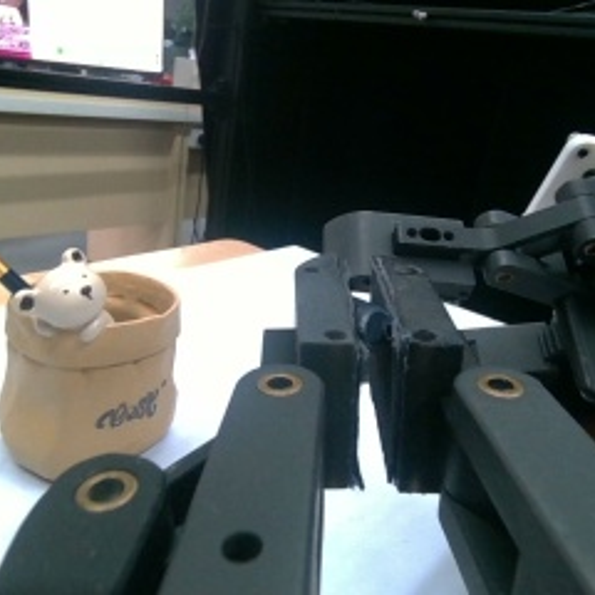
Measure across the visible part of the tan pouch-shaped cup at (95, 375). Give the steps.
Physical size ≈ 7.3 cm
Edge pixels: (5, 370), (171, 380)
Size in pixels = sqrt((171 - 5)^2 + (380 - 370)^2) = 166 px
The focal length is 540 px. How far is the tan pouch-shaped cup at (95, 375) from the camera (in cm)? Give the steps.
Distance from the camera = focal length * physical size / size in pixels = 540 * 7.3 / 166 = 23.7 cm
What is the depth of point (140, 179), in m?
1.768
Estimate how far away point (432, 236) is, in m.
0.146
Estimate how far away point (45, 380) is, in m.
0.228
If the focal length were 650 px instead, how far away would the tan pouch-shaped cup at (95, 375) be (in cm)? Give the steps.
Distance from the camera = focal length * physical size / size in pixels = 650 * 7.3 / 166 = 28.6 cm
